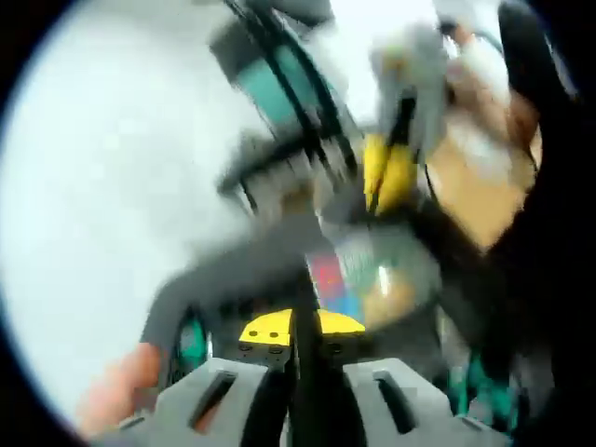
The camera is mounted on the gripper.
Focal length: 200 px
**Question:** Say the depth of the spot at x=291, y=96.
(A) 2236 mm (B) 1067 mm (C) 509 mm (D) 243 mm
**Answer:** C

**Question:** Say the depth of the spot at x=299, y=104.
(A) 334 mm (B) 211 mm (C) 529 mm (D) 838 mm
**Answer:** C

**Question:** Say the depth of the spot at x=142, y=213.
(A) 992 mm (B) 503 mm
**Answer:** B

